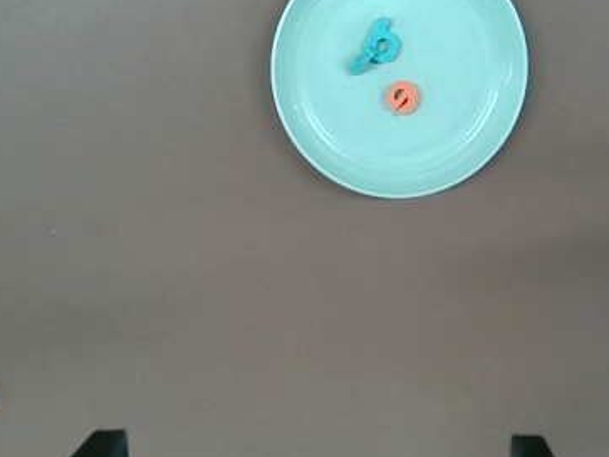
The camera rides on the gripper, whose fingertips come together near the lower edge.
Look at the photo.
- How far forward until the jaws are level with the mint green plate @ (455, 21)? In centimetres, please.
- about 36.6 centimetres
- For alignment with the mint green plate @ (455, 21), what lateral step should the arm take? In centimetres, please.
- right 8.3 centimetres
